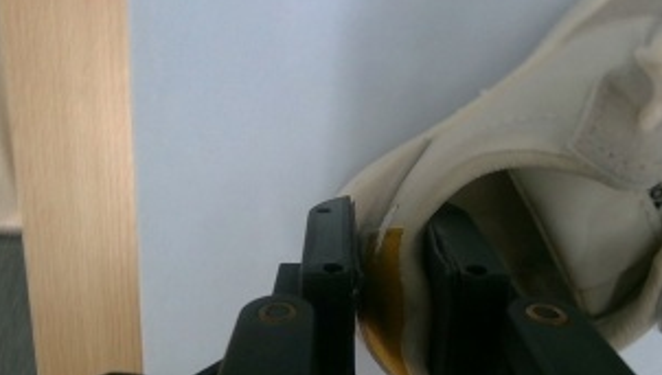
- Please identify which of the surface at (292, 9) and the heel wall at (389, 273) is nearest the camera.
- The heel wall at (389, 273).
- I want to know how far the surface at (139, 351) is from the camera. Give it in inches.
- Approximately 6.7 in.
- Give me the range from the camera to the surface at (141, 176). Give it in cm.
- Approximately 14.6 cm.
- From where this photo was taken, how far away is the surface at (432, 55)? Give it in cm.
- Approximately 14.6 cm.
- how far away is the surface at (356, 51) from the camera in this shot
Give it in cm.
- Approximately 14.3 cm.
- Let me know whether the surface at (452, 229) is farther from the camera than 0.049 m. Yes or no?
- Yes.
